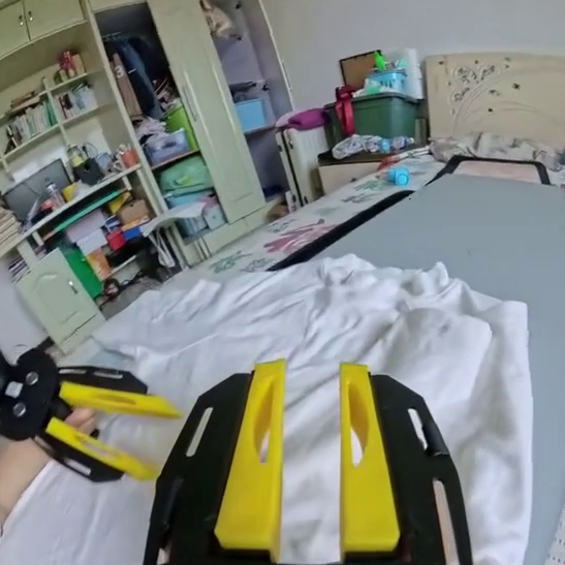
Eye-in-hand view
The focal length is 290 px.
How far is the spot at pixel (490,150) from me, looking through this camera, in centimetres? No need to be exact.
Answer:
It's 126 cm away.
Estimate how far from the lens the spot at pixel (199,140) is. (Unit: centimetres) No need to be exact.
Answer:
Around 240 cm.
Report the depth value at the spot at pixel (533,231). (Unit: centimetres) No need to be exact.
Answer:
Depth: 49 cm.
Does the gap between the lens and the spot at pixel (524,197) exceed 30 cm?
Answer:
Yes
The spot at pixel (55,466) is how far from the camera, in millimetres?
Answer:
298 mm or so.
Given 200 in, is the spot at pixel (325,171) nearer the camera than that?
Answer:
Yes
